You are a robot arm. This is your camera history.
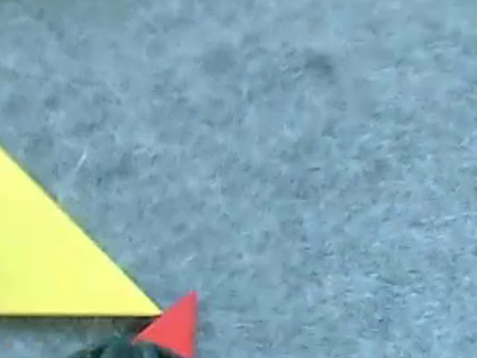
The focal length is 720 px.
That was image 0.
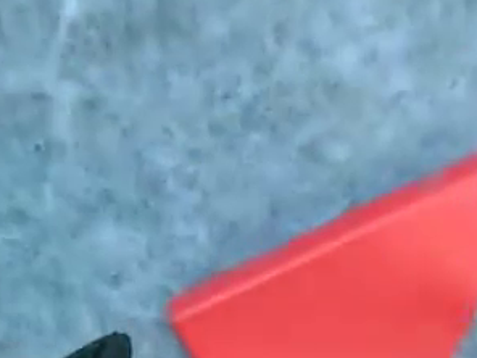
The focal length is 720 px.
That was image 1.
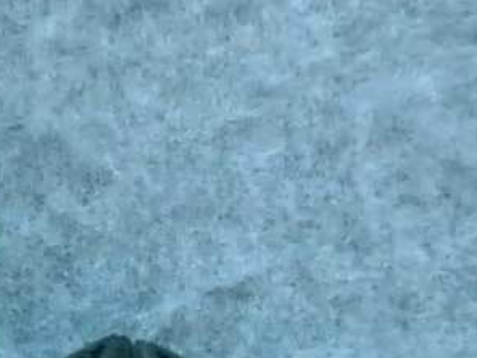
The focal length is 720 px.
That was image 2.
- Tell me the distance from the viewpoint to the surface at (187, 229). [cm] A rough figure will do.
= 15
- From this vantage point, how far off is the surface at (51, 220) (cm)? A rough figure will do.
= 15
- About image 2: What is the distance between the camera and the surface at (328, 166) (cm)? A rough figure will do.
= 15
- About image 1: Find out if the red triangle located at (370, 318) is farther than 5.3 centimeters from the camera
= Yes.
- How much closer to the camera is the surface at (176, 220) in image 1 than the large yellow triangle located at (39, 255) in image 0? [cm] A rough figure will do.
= 13
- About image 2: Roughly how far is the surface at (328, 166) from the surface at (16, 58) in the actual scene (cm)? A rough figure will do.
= 7
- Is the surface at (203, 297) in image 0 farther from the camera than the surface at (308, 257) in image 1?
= Yes.
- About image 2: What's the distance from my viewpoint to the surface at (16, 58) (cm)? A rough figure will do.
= 16
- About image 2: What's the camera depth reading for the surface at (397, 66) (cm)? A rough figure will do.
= 15
